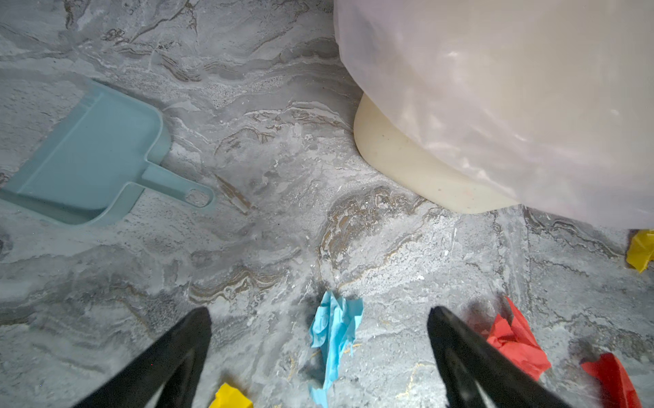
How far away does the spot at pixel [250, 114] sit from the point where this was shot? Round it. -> I'd say 10 inches.
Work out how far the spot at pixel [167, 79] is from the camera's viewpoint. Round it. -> It's about 10 inches away.
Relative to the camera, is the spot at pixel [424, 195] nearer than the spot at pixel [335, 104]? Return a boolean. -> true
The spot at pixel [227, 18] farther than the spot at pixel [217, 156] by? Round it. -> It's 2 inches farther away.
